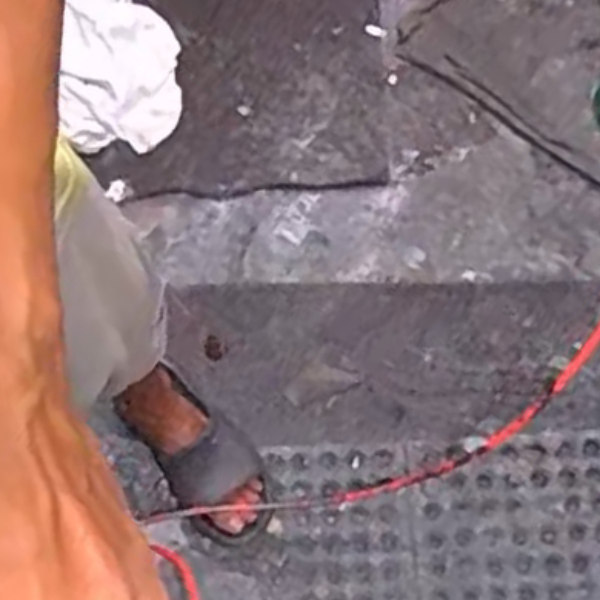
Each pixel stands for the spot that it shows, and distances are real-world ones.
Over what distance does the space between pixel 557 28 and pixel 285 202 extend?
1.570 feet

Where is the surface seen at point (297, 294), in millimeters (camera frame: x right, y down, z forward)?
(-3, -7, 1317)

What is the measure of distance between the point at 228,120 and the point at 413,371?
0.436m

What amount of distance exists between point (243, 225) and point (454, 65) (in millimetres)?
395

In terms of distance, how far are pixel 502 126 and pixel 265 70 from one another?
1.136 ft

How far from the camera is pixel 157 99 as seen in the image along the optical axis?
1.351 metres

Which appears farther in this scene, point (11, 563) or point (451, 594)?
point (451, 594)

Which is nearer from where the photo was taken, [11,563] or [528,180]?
[11,563]

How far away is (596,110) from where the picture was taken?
4.594 feet

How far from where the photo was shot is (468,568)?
47.76 inches

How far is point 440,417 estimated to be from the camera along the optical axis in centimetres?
127.6

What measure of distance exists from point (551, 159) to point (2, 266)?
1.197m

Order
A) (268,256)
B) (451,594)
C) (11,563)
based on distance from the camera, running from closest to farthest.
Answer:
(11,563) → (451,594) → (268,256)

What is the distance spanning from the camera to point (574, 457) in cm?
125.5

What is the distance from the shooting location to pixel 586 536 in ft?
4.014

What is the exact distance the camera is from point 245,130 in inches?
54.80

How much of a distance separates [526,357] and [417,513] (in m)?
0.243

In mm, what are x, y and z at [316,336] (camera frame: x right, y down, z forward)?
(21, 47, 1301)

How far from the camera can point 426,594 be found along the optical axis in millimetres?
1203

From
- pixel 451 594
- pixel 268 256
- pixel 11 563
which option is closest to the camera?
pixel 11 563

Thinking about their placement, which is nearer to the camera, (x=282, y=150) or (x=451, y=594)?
(x=451, y=594)

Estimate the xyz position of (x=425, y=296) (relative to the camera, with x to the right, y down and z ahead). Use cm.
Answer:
(16.5, -0.5, 131.7)

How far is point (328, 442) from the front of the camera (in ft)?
4.123
